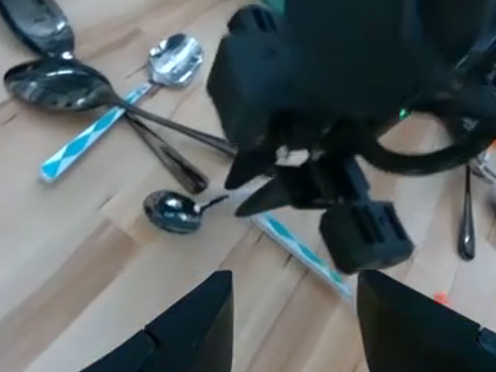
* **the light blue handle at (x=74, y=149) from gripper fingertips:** 22.7 centimeters.
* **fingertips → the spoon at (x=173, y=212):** 21.1 centimeters.
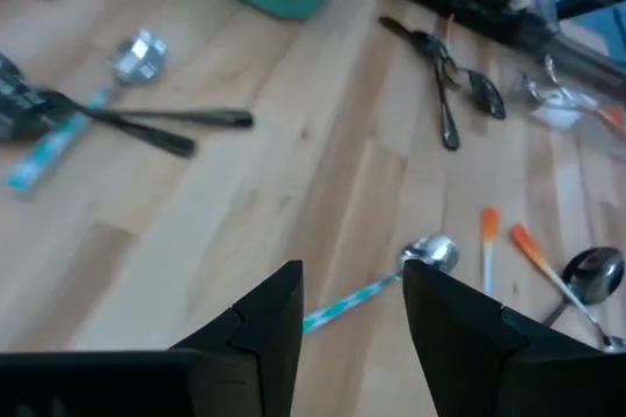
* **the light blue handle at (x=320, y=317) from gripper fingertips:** 16.6 centimeters.
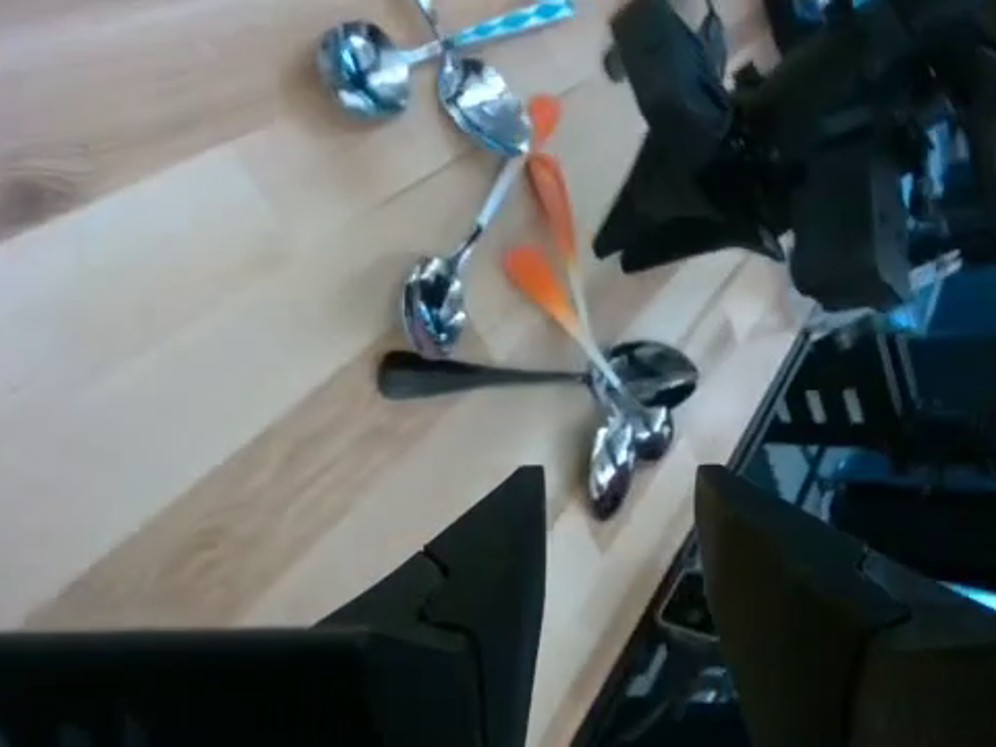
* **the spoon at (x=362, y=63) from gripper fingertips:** 21.9 centimeters.
